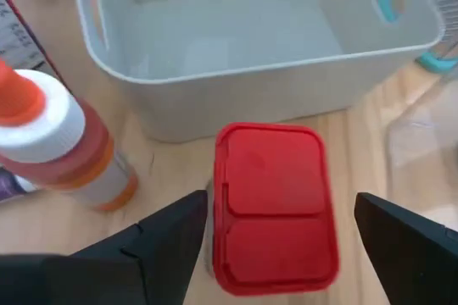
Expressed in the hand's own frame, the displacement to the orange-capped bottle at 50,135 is 7.5 centimetres to the left, 3.2 centimetres up and 1.6 centimetres back.
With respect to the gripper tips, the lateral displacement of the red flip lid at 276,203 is 0.5 centimetres to the left.
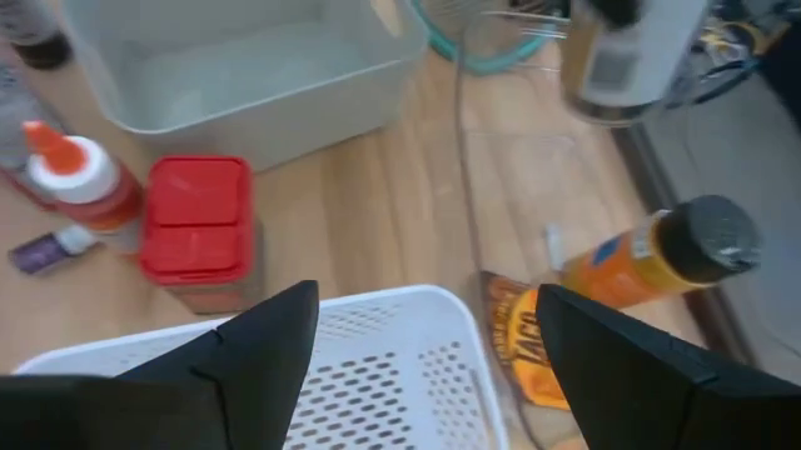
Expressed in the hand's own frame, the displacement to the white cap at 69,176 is 15.1 centimetres to the left, 1.6 centimetres up and 7.2 centimetres forward.
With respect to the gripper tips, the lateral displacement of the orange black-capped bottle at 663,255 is 13.4 centimetres to the right.
